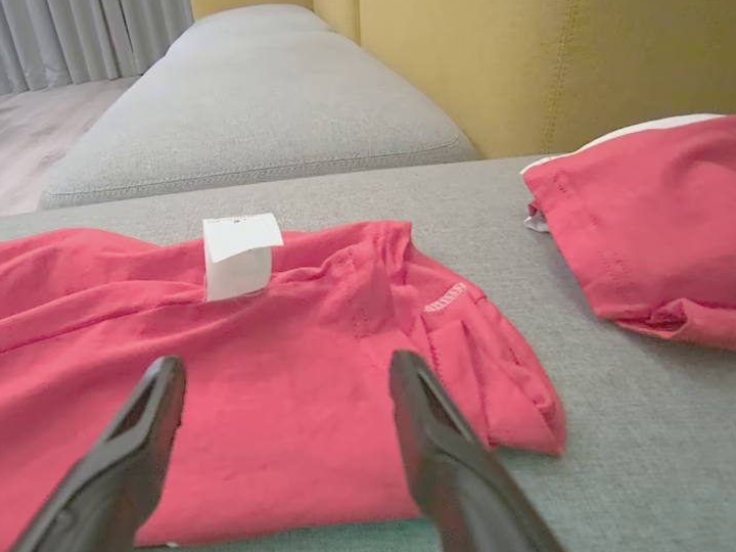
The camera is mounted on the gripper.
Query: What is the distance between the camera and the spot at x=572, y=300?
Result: 25.3 centimeters
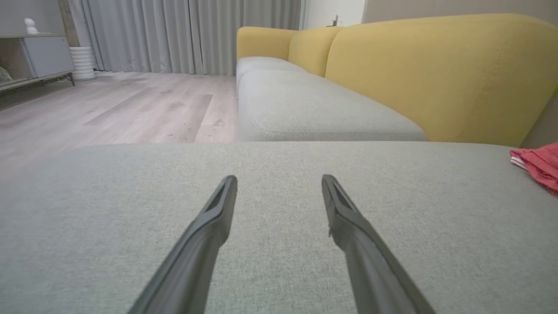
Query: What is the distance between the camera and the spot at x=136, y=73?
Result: 293.7 centimeters
